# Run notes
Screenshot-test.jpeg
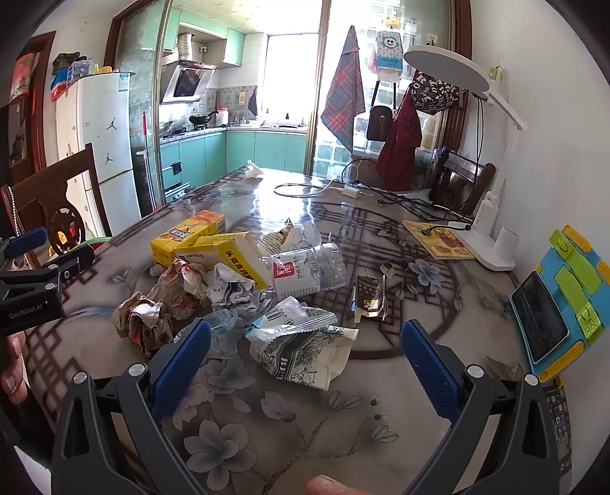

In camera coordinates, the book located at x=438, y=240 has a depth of 18.5 inches.
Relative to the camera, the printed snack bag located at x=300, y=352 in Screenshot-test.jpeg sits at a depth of 8.2 inches.
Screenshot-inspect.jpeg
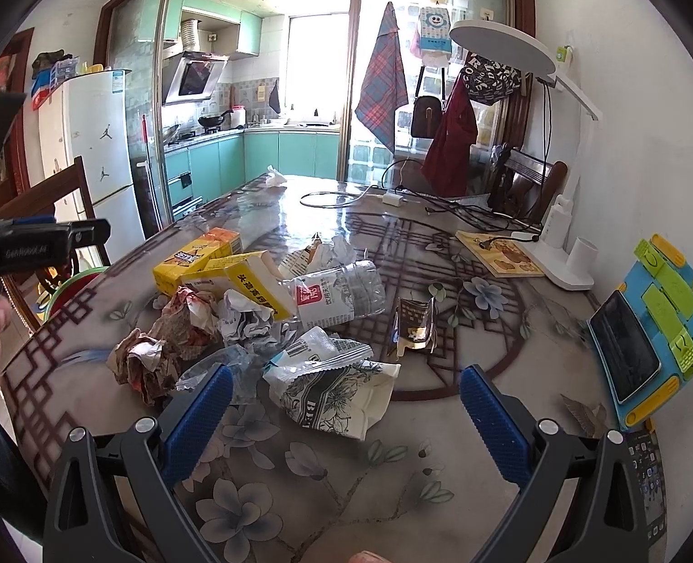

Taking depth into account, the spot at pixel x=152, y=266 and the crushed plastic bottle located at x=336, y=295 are 12.7 inches apart.
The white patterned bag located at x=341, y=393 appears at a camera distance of 8.1 inches.
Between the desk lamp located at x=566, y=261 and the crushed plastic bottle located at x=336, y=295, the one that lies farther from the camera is the desk lamp.
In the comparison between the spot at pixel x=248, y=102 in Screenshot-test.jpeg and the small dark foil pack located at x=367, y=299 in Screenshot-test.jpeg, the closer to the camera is the small dark foil pack located at x=367, y=299 in Screenshot-test.jpeg.
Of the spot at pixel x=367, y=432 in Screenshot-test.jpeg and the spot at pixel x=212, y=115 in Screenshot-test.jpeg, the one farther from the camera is the spot at pixel x=212, y=115 in Screenshot-test.jpeg.
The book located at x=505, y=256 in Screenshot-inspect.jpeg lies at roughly 18.1 inches from the camera.
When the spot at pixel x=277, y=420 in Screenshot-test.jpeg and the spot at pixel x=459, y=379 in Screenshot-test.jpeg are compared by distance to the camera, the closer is the spot at pixel x=459, y=379 in Screenshot-test.jpeg.
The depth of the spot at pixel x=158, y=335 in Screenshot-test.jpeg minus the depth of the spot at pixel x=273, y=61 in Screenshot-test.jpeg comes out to -86.1 inches.
